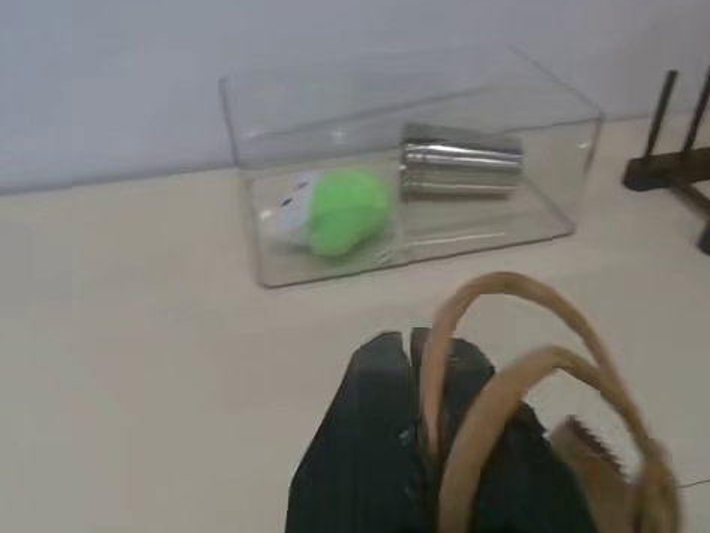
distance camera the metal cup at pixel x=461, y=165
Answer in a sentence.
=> It's roughly 46.2 centimetres from the lens.
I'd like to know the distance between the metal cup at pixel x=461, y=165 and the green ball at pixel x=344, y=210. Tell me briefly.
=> Just about 10.9 centimetres.
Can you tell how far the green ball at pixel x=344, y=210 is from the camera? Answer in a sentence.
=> I'd say 41.4 centimetres.
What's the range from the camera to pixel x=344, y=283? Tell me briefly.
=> 40.5 centimetres, roughly.
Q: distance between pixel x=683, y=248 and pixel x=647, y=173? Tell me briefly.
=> Straight line: 8.0 centimetres.
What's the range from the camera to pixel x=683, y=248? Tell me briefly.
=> About 42.5 centimetres from the camera.
